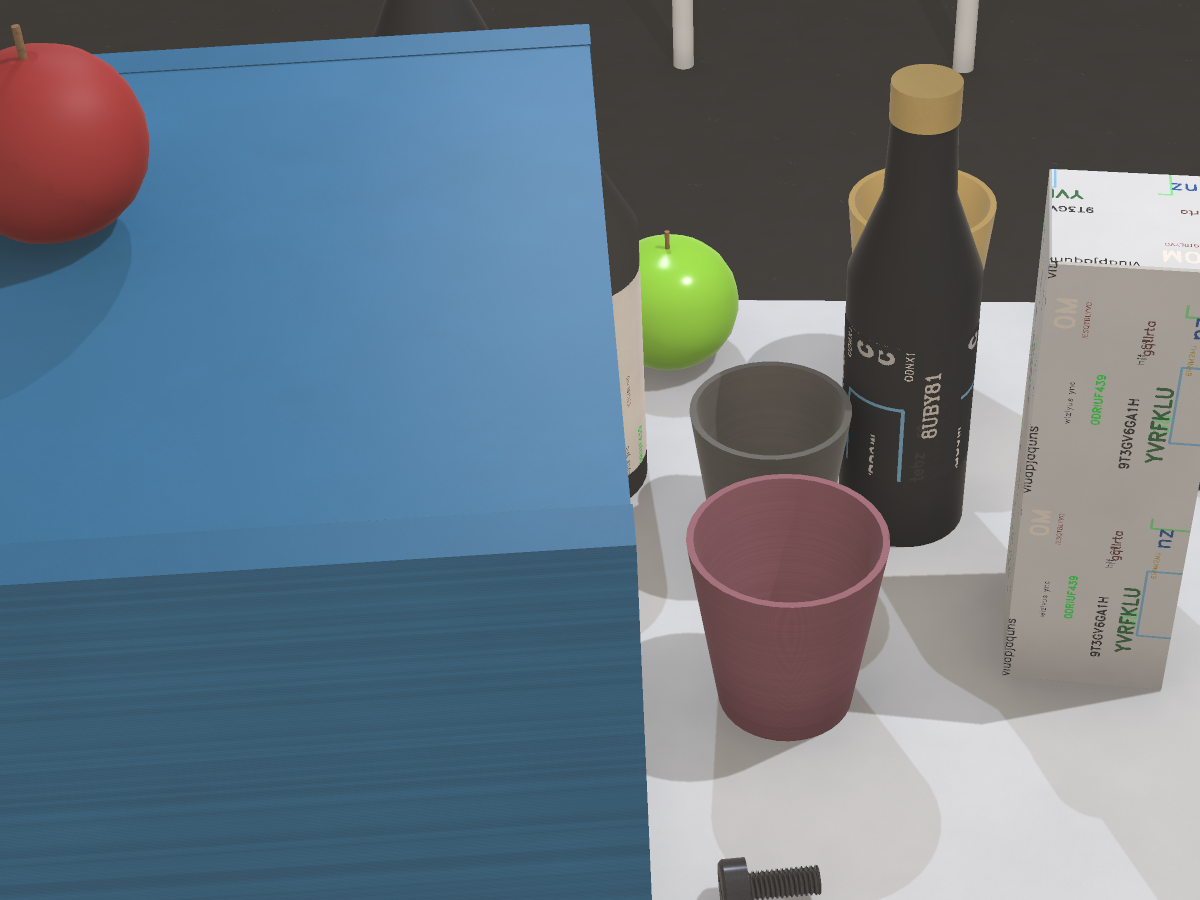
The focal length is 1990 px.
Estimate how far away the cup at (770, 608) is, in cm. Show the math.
Real size ≈ 11.2 cm
Endpoints: (741, 728), (804, 475)
Size in pixels = √((804 − 741)² + (728 − 475)²) = 261 px
Distance from the camera = focal length × real size / size in pixels = 1990 × 11.2 / 261 = 85.4 cm
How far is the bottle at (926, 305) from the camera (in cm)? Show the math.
Real size ≈ 5.8 cm
Endpoints: (846, 302), (979, 308)
Size in pixels = √((979 − 846)² + (308 − 302)²) = 133 px
Distance from the camera = focal length × real size / size in pixels = 1990 × 5.8 / 133 = 86.8 cm
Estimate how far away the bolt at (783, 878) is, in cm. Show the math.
Real size ≈ 4.1 cm
Endpoints: (718, 878), (820, 878)
Size in pixels = 820 − 718 = 102 px
Distance from the camera = focal length × real size / size in pixels = 1990 × 4.1 / 102 = 80.0 cm
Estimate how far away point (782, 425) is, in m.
0.943
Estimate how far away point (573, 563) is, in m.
0.487
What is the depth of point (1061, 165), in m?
2.492
